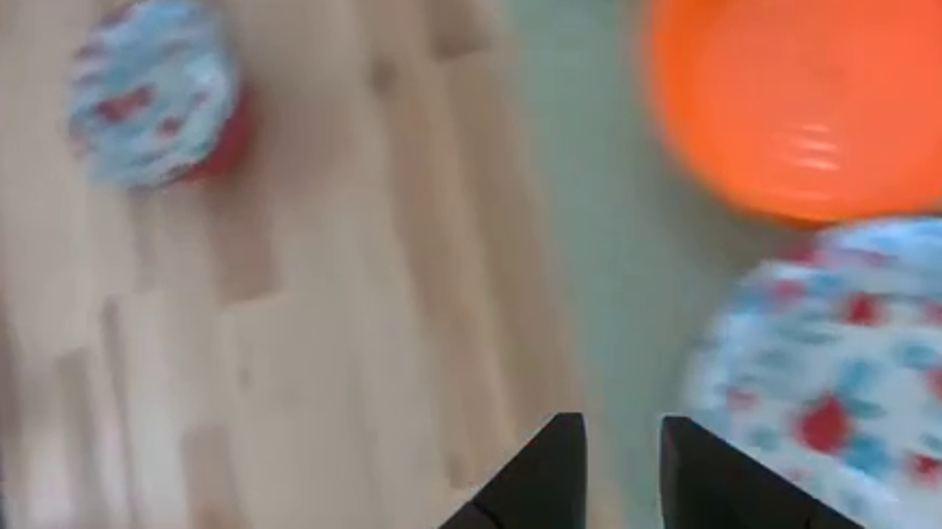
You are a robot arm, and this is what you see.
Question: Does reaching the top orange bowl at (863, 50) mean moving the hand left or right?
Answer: Right.

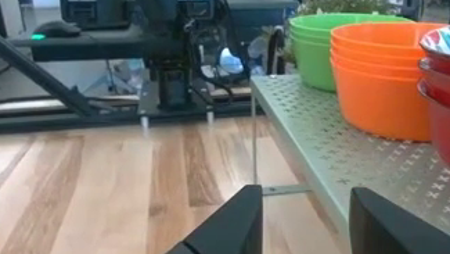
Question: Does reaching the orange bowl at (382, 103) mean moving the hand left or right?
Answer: Right.

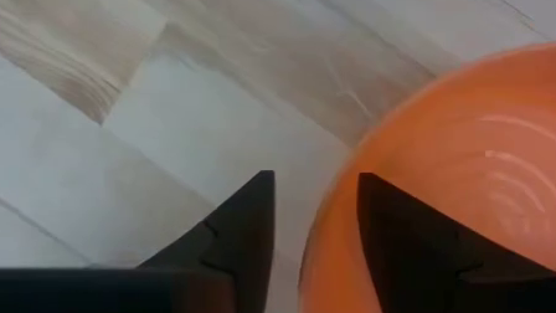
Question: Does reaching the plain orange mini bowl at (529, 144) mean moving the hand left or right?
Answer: Right.

